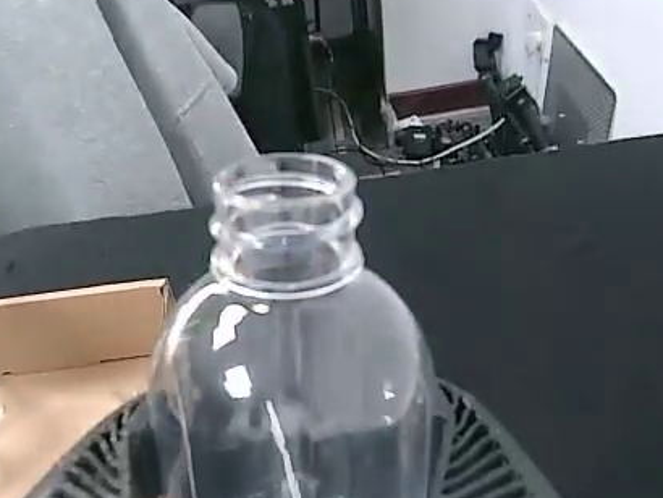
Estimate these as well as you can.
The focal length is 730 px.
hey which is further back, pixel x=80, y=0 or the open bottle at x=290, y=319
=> pixel x=80, y=0
